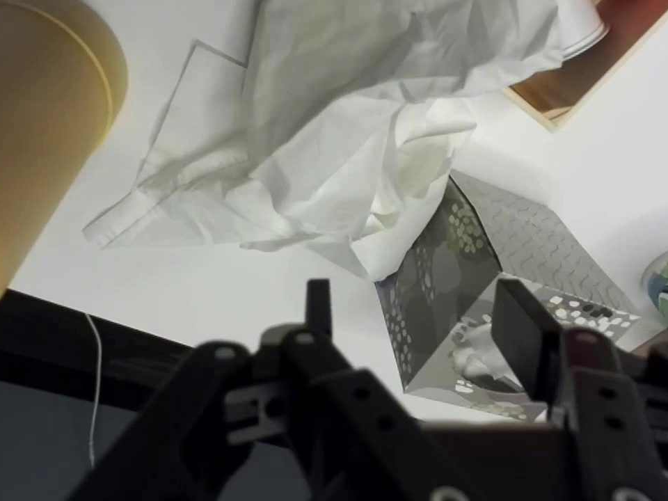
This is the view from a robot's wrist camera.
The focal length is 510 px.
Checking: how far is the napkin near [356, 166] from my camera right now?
I'd estimate 0.318 m.
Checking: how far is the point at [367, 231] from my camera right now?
I'd estimate 0.342 m.
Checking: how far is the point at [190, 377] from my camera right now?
I'd estimate 0.107 m.
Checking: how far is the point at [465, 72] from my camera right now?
I'd estimate 0.236 m.
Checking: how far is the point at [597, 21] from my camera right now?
I'd estimate 0.304 m.
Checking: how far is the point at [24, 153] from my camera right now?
I'd estimate 0.185 m.
